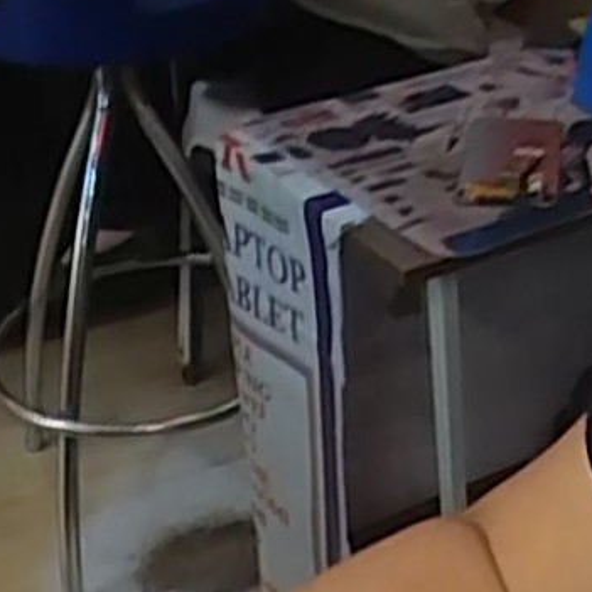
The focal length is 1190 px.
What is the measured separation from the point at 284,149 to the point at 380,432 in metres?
0.384

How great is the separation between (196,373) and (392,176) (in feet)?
3.469

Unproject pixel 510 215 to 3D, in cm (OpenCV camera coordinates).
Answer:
(14.5, -5.5, 80.9)

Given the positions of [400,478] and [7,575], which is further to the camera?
[7,575]

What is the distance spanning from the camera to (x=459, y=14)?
1511 mm

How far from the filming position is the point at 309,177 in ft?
2.893

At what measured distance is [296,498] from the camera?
1.006 m

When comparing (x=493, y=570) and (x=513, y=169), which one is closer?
(x=493, y=570)

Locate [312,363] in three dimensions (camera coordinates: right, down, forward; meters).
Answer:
(0.013, 0.053, 0.926)

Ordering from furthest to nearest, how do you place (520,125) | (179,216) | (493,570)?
(179,216)
(520,125)
(493,570)

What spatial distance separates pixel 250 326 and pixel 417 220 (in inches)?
9.21

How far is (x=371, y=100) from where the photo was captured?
3.335 feet

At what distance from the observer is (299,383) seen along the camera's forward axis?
0.950 meters

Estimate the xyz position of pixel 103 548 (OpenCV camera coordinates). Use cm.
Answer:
(-24.2, 31.9, 149.1)

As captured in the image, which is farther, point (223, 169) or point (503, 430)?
point (503, 430)

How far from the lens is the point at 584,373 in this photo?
49.96 inches

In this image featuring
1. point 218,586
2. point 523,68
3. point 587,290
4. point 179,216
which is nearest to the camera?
point 523,68

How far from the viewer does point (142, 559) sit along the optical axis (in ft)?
4.839

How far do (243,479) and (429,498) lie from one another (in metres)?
0.460

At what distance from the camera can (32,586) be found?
1.433 meters

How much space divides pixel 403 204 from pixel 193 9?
0.492 m

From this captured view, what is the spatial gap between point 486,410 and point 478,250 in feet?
1.601

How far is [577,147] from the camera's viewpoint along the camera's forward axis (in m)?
0.903
